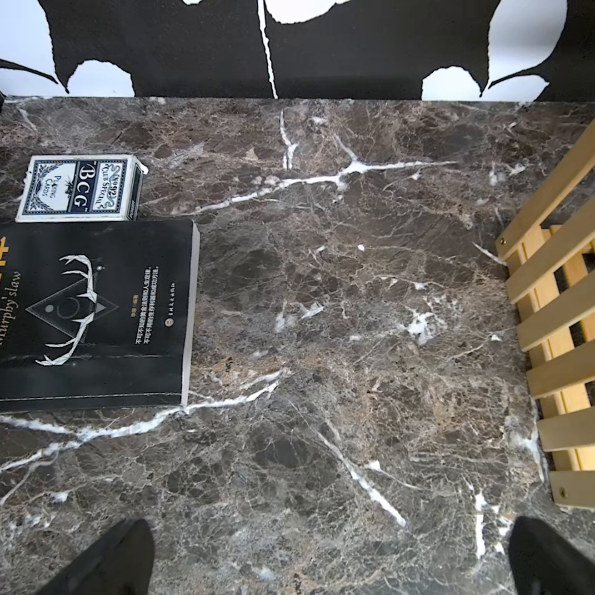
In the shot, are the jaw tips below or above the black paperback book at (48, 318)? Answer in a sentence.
The jaw tips appear below the black paperback book at (48, 318) in the shot.

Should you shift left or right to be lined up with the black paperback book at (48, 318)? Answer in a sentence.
Relative to my fingers, the black paperback book at (48, 318) is on my left.

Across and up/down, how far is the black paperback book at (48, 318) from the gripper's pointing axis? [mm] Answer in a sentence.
To center the black paperback book at (48, 318) on the tool axis, the gripper moves 215 mm left and 39 mm down.

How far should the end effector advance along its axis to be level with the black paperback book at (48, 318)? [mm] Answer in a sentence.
Along the tool axis, the black paperback book at (48, 318) sits beyond the tool tip by 195 mm.

